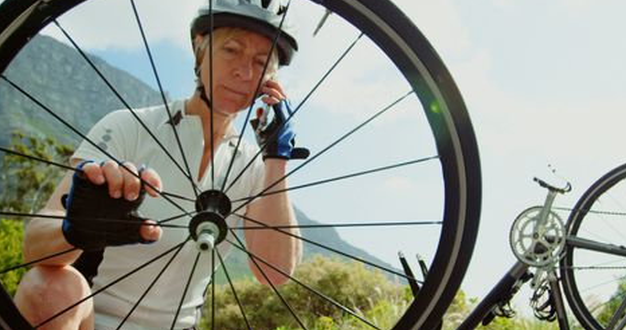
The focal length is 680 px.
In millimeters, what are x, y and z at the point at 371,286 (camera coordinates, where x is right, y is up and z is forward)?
(798, -1658, 9303)

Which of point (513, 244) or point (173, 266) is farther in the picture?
point (513, 244)

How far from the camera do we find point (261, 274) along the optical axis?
6.59 feet

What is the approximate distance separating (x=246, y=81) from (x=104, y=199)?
636 mm

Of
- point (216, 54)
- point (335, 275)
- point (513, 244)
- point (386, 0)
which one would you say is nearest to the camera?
point (386, 0)

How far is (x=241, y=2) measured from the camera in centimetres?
196

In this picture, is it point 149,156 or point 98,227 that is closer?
point 98,227

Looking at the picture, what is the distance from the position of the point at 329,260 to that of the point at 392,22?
8.94 m

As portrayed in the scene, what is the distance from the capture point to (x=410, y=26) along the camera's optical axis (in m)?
1.38

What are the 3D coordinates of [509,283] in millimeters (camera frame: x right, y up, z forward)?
(764, -461, 2632)

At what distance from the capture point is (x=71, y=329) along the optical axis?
1677 mm

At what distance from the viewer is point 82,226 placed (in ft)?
4.87

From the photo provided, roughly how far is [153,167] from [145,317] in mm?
443

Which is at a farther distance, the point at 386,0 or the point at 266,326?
the point at 266,326

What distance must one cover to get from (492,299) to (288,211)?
3.44 feet

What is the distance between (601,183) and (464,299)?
3.39 m

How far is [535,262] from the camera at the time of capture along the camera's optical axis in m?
2.59

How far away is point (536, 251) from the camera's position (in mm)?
2630

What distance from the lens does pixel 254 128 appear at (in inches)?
74.3

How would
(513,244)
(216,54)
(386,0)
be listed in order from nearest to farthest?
(386,0), (216,54), (513,244)

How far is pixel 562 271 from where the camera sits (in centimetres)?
321

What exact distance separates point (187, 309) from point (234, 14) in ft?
2.93

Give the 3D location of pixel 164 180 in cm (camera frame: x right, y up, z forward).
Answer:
(-44, -5, 205)
